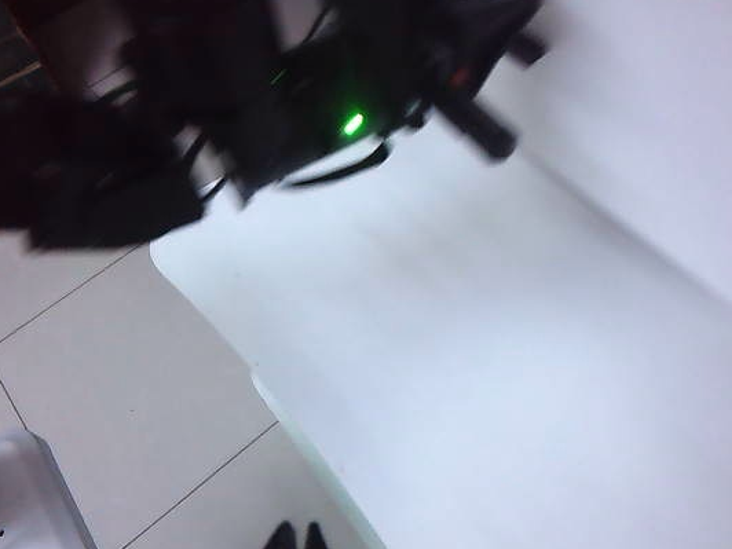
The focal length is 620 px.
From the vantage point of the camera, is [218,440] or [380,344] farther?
[218,440]

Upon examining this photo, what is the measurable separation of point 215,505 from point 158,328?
1.451 ft

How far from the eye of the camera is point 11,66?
67.51 inches

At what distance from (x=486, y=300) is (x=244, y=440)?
908 mm

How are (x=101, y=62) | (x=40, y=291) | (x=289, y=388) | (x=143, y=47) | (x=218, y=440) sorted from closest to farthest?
1. (x=143, y=47)
2. (x=289, y=388)
3. (x=218, y=440)
4. (x=40, y=291)
5. (x=101, y=62)

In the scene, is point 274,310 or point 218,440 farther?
point 218,440

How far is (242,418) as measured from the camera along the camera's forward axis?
1.328 metres

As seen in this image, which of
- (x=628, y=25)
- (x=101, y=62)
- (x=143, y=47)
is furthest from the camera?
(x=101, y=62)

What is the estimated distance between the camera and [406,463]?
0.475m

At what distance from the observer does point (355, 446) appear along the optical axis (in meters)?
0.485

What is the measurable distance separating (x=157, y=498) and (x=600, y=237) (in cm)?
107.0

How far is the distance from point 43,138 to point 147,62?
6.7cm

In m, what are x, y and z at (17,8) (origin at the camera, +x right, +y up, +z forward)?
(-1.117, 0.850, 2.008)

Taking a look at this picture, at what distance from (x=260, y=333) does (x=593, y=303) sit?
28.3 centimetres

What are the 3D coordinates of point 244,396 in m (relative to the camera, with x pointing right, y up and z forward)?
(-0.265, -0.267, 1.352)

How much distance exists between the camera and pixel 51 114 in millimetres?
274

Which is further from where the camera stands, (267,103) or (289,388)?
(289,388)

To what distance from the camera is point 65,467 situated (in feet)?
4.351

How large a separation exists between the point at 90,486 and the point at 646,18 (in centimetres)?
134.2

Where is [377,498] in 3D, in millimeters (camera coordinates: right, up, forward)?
(9, -167, 464)

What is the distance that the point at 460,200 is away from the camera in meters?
0.590

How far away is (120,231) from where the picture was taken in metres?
0.291

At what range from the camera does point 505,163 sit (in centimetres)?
60.5
